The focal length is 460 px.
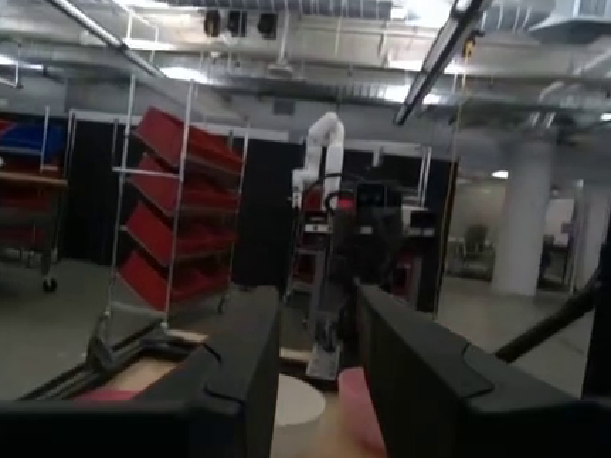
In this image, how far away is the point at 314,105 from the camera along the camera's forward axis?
15.194 feet

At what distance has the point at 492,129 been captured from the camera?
4.717m

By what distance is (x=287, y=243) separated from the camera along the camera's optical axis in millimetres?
3806

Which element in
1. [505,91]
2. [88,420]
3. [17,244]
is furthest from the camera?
[505,91]

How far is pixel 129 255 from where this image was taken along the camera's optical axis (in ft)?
10.135

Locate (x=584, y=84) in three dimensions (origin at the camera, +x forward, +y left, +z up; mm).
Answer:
(3826, -2274, 1181)

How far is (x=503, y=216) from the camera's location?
4699 millimetres

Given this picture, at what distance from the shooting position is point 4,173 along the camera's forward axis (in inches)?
134.37

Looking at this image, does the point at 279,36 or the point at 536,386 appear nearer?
the point at 536,386

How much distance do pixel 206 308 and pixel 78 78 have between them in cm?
286.5

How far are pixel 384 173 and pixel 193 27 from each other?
2.072 meters

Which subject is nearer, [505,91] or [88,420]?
[88,420]

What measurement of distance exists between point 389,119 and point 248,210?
187.3 centimetres

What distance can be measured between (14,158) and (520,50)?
4384 millimetres

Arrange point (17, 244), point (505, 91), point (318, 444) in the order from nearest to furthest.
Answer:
point (318, 444) < point (17, 244) < point (505, 91)

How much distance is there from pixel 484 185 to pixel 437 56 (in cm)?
178.4

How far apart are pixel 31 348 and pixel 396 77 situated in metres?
3.683

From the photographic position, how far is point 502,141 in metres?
4.708

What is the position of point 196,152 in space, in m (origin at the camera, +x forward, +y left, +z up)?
(3.083, 0.744, 0.520)

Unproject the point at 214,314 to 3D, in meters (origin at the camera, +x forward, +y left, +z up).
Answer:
(3.466, 0.694, -0.647)

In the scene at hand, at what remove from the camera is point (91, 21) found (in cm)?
363.1

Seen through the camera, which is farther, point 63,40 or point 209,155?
point 63,40

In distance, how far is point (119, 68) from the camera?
4.253 m
